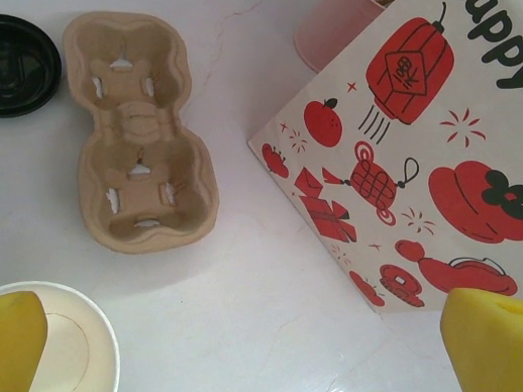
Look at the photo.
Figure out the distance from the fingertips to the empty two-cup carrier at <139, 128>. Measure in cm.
Around 24.6 cm to the empty two-cup carrier at <139, 128>.

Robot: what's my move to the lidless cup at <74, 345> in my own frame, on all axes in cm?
Move the gripper 11.8 cm left, 16.7 cm down and 12.7 cm forward.

